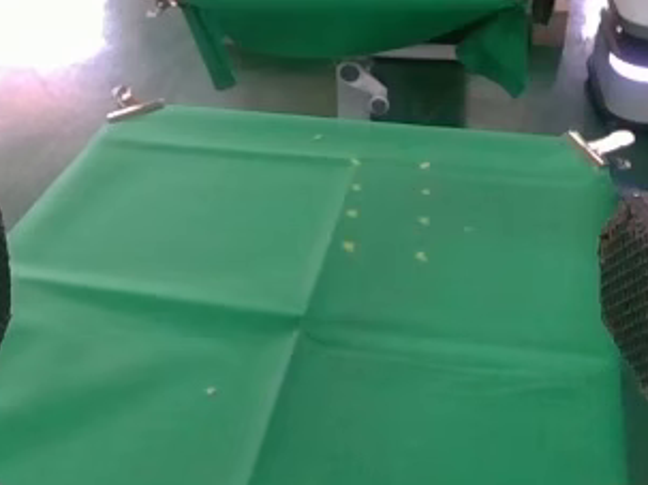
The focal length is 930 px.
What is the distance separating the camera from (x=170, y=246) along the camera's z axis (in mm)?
876

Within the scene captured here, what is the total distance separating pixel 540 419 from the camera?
746 millimetres

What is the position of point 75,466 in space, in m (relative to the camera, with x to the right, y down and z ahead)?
(-0.180, 0.161, 0.670)

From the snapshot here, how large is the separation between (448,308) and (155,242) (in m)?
0.278

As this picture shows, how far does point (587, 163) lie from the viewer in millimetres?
1041

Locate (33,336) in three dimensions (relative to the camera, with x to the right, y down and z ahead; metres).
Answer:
(-0.243, 0.078, 0.765)

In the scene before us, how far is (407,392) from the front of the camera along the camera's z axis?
75.7 cm

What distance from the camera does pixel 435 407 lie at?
2.448 feet

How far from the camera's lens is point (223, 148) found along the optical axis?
1.013 metres

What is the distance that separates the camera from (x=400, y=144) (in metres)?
1.043

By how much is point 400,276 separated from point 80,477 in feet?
1.128

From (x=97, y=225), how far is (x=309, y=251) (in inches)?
8.12

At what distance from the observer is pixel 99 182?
3.095ft

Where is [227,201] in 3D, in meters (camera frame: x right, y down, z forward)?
(-0.099, -0.042, 0.936)

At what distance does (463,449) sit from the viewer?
0.716 meters
